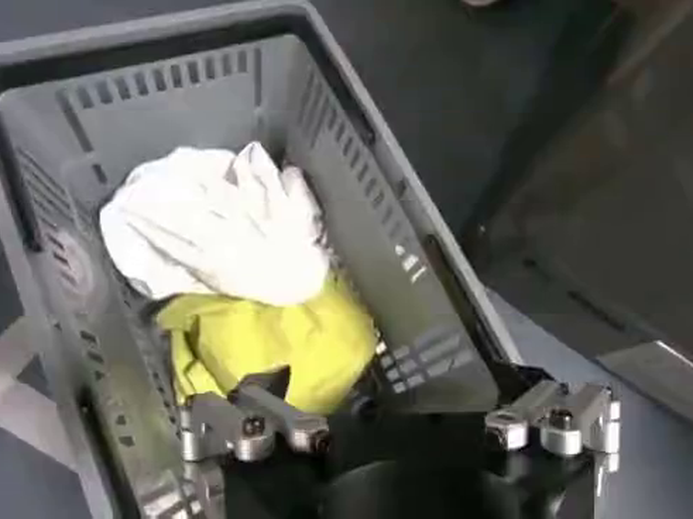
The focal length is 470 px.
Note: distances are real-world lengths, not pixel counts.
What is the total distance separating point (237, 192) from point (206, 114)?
0.088 metres

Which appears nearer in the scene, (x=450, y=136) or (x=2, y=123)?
(x=2, y=123)

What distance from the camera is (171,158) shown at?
52.7cm

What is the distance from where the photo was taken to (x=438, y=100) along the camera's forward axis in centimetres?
77.2

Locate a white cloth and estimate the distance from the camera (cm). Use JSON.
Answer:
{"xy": [212, 219], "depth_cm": 50.9}

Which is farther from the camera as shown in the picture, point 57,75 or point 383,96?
point 383,96

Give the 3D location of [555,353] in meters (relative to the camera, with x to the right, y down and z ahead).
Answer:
(0.290, 0.130, 0.626)

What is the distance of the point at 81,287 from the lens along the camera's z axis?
0.401 meters

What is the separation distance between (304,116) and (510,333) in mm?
389

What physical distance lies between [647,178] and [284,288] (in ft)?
1.202

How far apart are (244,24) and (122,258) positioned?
26.6 cm

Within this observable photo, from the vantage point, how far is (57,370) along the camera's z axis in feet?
0.993

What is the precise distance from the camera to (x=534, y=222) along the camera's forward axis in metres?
0.514

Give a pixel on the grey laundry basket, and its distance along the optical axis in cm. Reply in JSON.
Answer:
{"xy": [388, 302], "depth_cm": 50.8}

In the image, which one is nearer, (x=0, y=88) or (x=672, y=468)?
(x=0, y=88)

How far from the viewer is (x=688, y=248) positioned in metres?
0.408

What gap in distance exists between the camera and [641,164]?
38.4 cm

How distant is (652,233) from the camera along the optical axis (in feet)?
1.387

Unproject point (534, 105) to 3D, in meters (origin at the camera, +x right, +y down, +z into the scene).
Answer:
(0.337, -0.277, 0.817)
